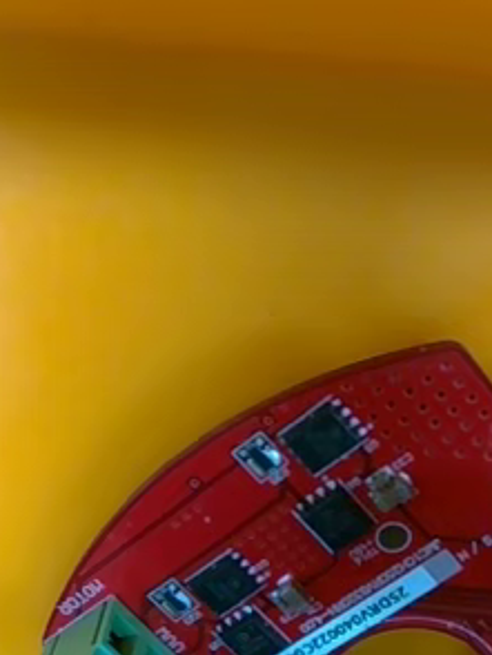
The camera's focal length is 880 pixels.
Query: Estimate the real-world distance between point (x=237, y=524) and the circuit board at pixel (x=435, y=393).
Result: 2.3 cm
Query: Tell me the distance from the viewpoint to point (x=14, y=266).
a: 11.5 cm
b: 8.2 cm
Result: b: 8.2 cm
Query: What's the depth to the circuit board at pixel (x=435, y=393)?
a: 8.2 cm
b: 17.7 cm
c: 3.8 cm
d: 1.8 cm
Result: a: 8.2 cm
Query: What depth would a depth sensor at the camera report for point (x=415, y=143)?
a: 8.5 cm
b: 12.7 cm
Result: a: 8.5 cm
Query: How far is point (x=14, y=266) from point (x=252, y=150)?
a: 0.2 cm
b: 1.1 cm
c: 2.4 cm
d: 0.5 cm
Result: c: 2.4 cm
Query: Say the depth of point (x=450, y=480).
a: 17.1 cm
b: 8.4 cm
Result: b: 8.4 cm
